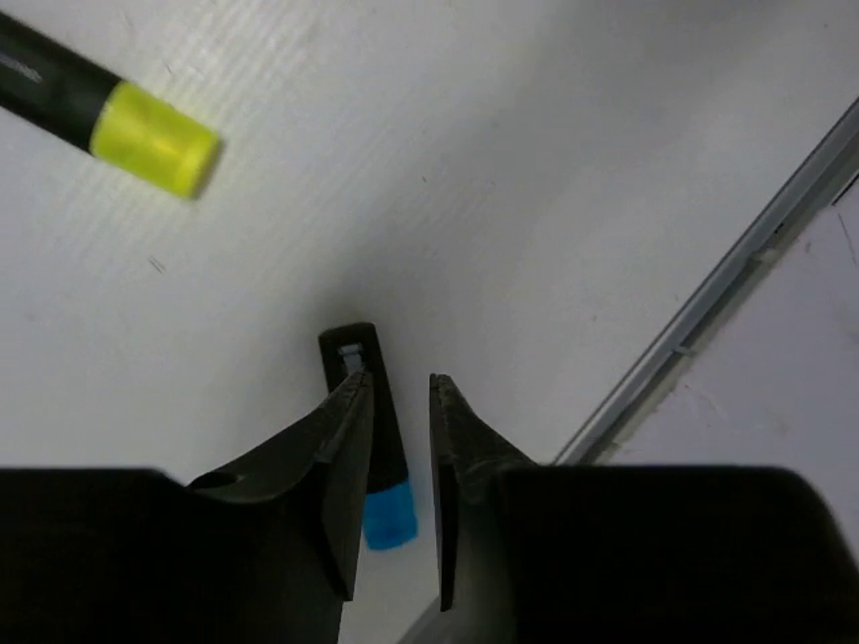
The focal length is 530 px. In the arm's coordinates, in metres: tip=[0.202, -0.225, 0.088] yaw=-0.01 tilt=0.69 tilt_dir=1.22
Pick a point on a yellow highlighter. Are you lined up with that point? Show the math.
Yellow highlighter: at (55, 87)
Where the gripper would land if lowered vertically: (360, 327)
Offset right in the picture: about -0.095 m
Offset up in the picture: about 0.086 m
Picture right, in the arm's axes = (cos(yaw), sin(yaw)) = (cos(-0.01), sin(-0.01)) = (1.000, -0.010)
Picture up, in the arm's axes = (-sin(yaw), cos(yaw)) = (0.010, 1.000)
Move = offset right * picture right + offset up * picture up = -0.095 * (1.000, -0.010) + 0.086 * (0.010, 1.000) = (-0.094, 0.087) m
New position = tip + move = (0.202, -0.225) + (-0.094, 0.087) = (0.108, -0.138) m
Length of the move = sqrt((-0.094)^2 + 0.087^2) = 0.128 m
Lined up (within 0.02 m)? 0.128 >= 0.02, so no
